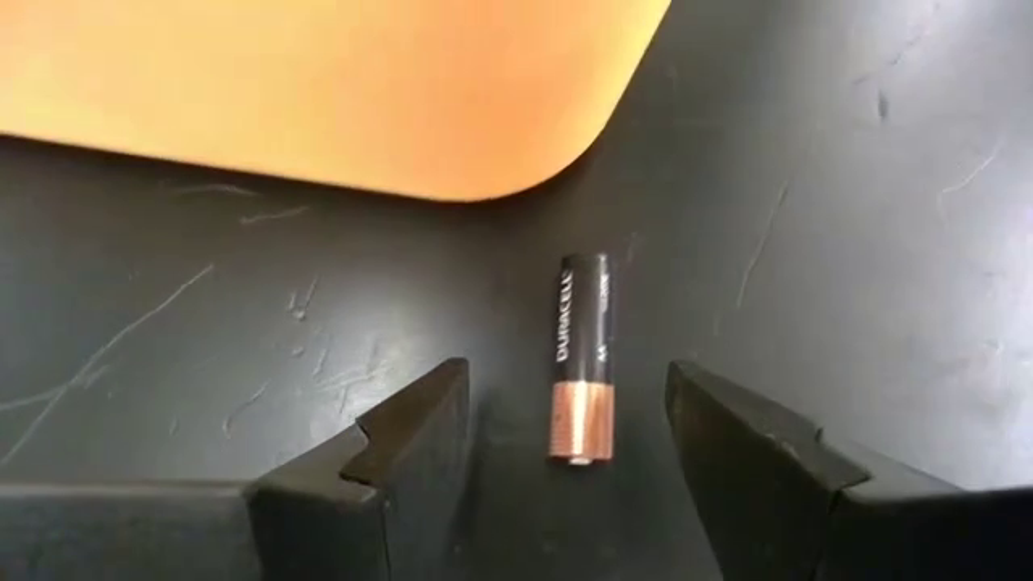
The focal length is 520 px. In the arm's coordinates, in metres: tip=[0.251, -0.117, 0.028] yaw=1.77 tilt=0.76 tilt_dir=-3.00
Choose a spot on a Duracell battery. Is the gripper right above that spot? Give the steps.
Duracell battery: at (583, 355)
Where the gripper would land: (558, 407)
Error right in the image: about 0.007 m
Error up in the image: about 0.013 m
Image right, in the arm's axes = (cos(yaw), sin(yaw)) = (cos(1.77), sin(1.77)) = (-0.198, 0.980)
Image up, in the arm's axes = (-sin(yaw), cos(yaw)) = (-0.980, -0.198)
Move = error right * image right + error up * image up = 0.007 * (-0.198, 0.980) + 0.013 * (-0.980, -0.198) = (-0.014, 0.004) m
Target = tip + move = (0.251, -0.117) + (-0.014, 0.004) = (0.237, -0.113) m
Distance to move = sqrt((-0.014)^2 + 0.004^2) = 0.015 m
Lined up (within 0.02 m)? 0.015 < 0.02, so yes
